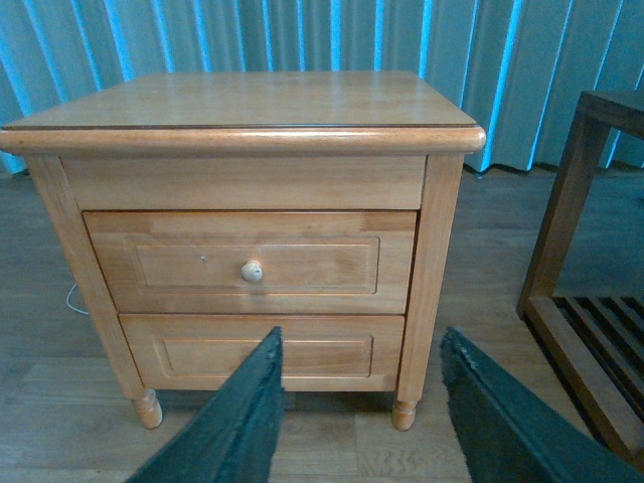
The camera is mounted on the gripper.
**Estimate the camera's range to the dark wooden rack. [m]
Write "null" for anything that's not in the picture.**
0.832 metres

**From the camera, how far is the spot at column 72, row 139 in m?**
0.381 metres

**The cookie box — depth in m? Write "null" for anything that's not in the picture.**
null

**Distance from camera to the spot at column 361, row 169: does it exceed 0.94 metres? Return a boolean.**
false

